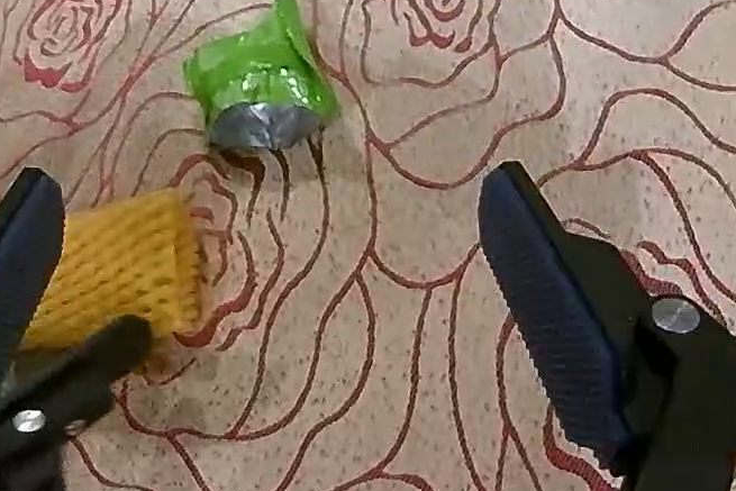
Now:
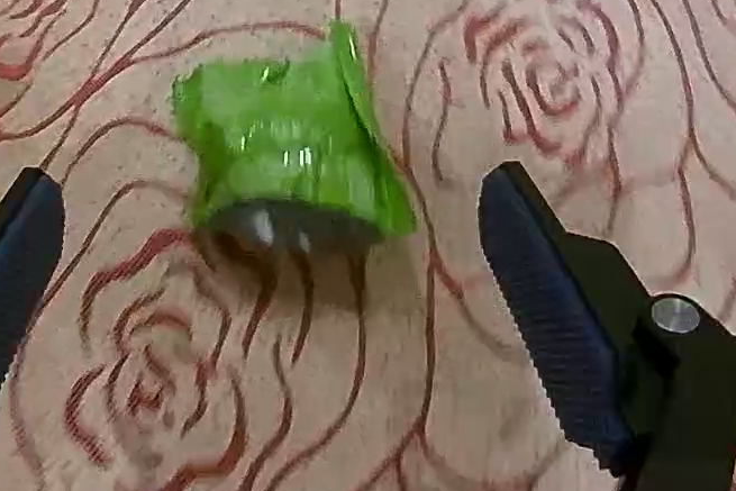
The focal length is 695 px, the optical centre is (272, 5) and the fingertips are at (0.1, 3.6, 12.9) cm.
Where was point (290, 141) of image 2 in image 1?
[249, 70]
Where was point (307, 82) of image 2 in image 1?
[259, 33]
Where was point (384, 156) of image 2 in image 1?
[321, 71]
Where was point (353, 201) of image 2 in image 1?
[297, 98]
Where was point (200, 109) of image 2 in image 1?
[197, 70]
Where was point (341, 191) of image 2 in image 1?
[286, 93]
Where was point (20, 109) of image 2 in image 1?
[86, 108]
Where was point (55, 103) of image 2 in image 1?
[108, 98]
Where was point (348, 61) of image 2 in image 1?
[290, 15]
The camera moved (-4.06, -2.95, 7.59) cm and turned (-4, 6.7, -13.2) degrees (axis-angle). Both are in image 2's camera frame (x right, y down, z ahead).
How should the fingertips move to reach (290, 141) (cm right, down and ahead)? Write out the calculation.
In image 1: (249, 70)
Lens distortion: small
Corrected for the turn = (249, 70) rotated by (4, -6.7, 13.2) degrees = (159, 6)
Disparity in y = 6 - 141 = -135 px
Pixels from centre = 6 - 5 = 1 px
Depth = (focal length * move down - pixels from centre * move ahead) / disparity = (695 * (-2.95) - 1 * 7.59) / (-135) = (-2050.25 - 7.59) / (-135) = -2057.84 / (-135) = 15.2 cm
Right of the camera = (x - centre x) * depth / focal length = (290 - 272) * 15.2 / 695 = 0.4 cm
Down from the camera = (y - centre y) * depth / focal length = (141 - 5) * 15.2 / 695 = 3.0 cm
Offset = (right, down, depth) - fingertips = (0.4, 3.0, 15.2) - (0.1, 3.6, 12.9) = (0.3, -0.6, 2.3) cm
If I closed now, would that point be between the fingertips? no
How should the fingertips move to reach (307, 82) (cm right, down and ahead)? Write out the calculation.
In image 1: (259, 33)
Lens distortion: small
Corrected for the turn = (259, 33) rotated by (4, -6.7, 13.2) degrees = (177, -28)
Disparity in x = 177 - 307 = -130 px
Pixels from centre = 177 - 272 = -95 px
Depth = (focal length * move right - pixels from centre * move ahead) / disparity = (695 * (-4.06) - (-95) * 7.59) / (-130) = (-2821.7 - (-721.05)) / (-130) = -2100.65 / (-130) = 16.2 cm
Right of the camera = (x - centre x) * depth / focal length = (307 - 272) * 16.2 / 695 = 0.8 cm
Down from the camera = (y - centre y) * depth / focal length = (82 - 5) * 16.2 / 695 = 1.8 cm
Offset = (right, down, depth) - fingertips = (0.8, 1.8, 16.2) - (0.1, 3.6, 12.9) = (0.7, -1.8, 3.3) cm
If I closed now, would that point be between the fingertips? no
